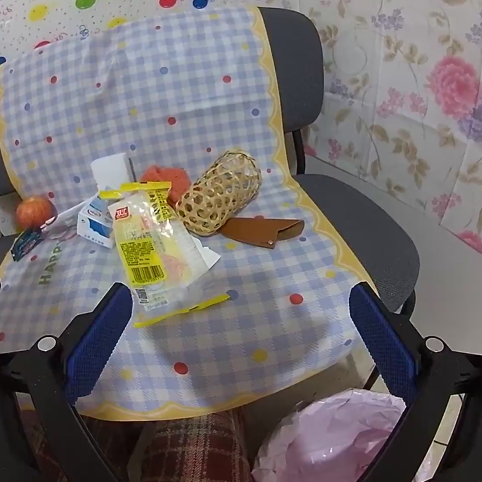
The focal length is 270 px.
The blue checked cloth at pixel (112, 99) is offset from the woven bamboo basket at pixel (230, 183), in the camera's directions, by 22 centimetres to the left, 16 centimetres up and 5 centimetres forward.
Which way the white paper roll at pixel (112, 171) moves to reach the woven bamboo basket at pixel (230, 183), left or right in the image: right.
